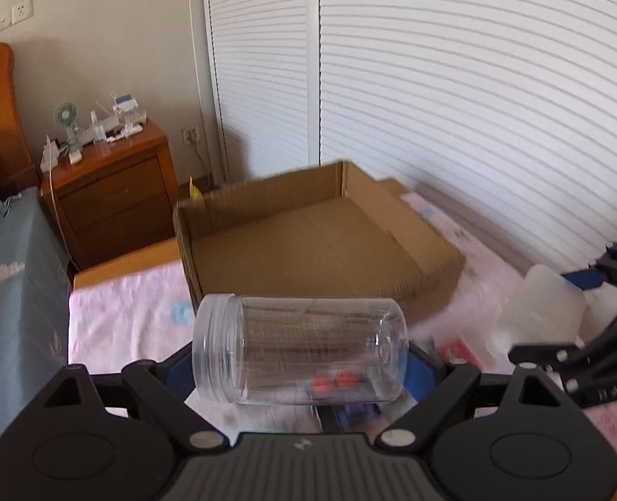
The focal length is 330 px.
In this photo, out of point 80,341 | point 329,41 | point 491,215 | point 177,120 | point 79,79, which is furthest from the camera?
point 177,120

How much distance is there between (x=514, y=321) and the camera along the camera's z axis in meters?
0.189

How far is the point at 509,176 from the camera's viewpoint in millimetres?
457

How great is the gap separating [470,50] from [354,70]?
28.1 centimetres

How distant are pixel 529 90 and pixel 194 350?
528 mm

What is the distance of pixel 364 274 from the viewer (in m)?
0.361

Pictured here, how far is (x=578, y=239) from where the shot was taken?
0.385 meters

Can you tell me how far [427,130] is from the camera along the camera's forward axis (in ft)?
1.828

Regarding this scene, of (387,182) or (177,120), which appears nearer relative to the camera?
(387,182)

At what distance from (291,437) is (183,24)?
1525 millimetres

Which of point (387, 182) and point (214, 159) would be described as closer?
point (387, 182)

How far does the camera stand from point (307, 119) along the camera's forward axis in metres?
0.824

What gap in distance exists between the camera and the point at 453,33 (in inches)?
16.20

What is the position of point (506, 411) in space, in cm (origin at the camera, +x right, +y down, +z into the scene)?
(4.8, 3.8, 6.1)

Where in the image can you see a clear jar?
[301, 348]

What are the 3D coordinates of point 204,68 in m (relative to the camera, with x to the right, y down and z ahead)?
(-0.454, -0.814, 1.234)

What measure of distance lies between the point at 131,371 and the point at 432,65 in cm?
60.2

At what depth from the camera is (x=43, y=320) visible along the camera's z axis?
0.516 meters
